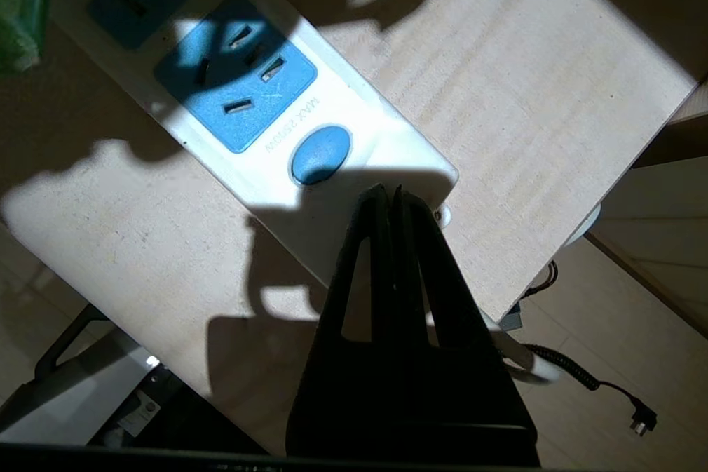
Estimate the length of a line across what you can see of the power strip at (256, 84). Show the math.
True size ~ 5.7 cm
Endpoints: (190, 153), (313, 26)
Size in pixels = sqrt((313 - 190)**2 + (153 - 26)**2) = 177 px
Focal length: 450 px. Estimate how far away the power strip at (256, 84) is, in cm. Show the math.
Depth = focal length * true size / size in pixels = 450 * 5.7 / 177 = 14.5 cm
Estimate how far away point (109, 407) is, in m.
0.661
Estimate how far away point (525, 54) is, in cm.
17.5
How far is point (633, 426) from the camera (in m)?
0.985
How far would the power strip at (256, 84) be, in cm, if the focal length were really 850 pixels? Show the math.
Depth = focal length * true size / size in pixels = 850 * 5.7 / 177 = 27.4 cm
